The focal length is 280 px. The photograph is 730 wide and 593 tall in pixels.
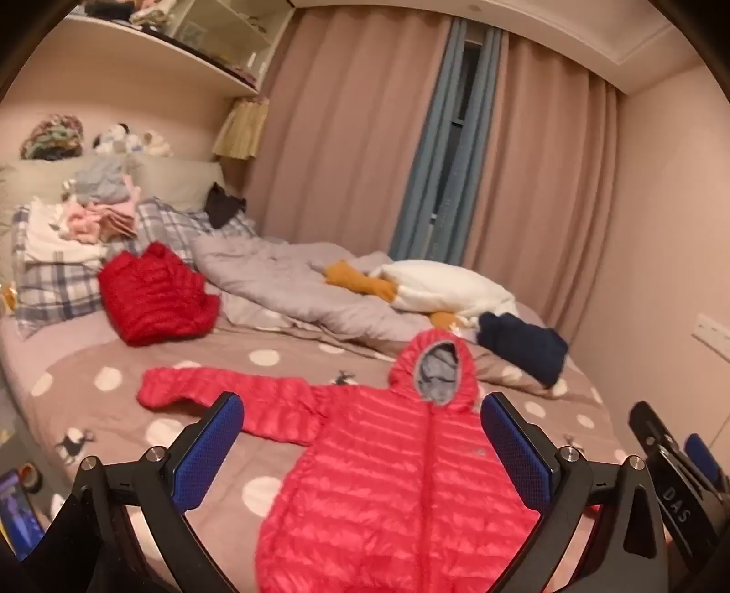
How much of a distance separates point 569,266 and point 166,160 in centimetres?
214.9

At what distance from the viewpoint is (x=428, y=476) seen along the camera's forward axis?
0.355 meters

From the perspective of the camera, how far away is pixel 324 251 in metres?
1.329

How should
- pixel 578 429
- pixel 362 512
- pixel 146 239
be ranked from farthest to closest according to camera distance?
pixel 146 239
pixel 578 429
pixel 362 512

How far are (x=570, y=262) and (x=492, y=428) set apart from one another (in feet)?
5.380

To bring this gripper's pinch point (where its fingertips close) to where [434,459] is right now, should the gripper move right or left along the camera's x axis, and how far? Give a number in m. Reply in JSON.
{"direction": "right", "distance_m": 0.112}

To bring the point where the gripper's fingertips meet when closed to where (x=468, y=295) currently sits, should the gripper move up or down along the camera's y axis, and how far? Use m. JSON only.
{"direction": "up", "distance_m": 0.092}

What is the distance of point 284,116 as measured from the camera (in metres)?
1.314

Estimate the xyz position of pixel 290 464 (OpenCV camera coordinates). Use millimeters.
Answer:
(-104, 215, 352)

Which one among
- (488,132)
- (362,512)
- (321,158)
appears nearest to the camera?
(362,512)

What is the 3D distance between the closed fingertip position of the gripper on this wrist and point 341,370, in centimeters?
49.9

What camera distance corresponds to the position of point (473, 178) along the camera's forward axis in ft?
4.026

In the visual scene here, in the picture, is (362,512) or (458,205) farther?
(458,205)

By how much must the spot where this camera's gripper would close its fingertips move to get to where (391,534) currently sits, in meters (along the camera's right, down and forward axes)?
(0.032, 0.217, 0.119)

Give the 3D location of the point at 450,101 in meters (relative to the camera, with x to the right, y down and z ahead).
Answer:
(0.455, -1.116, 1.128)

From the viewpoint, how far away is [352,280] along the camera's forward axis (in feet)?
3.122

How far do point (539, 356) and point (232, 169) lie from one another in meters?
1.853

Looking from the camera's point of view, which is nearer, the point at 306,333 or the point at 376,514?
the point at 376,514

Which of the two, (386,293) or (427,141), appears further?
(427,141)

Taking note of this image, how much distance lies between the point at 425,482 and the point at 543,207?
57.42 inches

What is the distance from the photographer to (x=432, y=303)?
871 millimetres

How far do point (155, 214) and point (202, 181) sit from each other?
500 millimetres

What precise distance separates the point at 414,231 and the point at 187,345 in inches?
46.81

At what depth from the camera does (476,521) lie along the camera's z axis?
11.11 inches

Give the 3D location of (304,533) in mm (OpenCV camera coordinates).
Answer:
(-65, 239, 233)

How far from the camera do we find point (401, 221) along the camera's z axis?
1.408m

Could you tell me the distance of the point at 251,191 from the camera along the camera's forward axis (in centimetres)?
149.5
